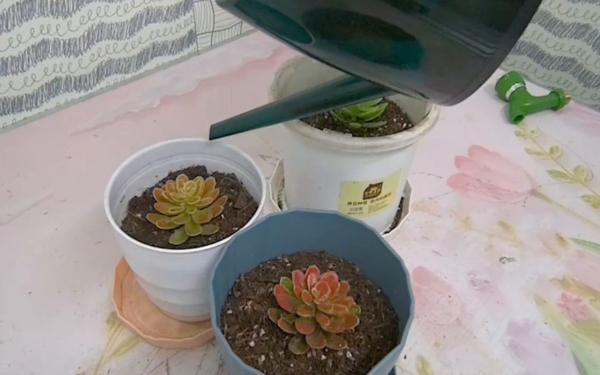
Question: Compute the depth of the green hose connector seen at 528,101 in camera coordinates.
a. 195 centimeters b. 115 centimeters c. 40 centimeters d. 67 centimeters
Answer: d

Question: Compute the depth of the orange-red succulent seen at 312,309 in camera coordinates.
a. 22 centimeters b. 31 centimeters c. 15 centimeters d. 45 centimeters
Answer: b

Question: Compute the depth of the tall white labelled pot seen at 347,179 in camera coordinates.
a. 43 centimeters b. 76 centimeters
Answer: a

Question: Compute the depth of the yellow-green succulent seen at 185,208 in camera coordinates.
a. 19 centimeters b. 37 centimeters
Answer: b

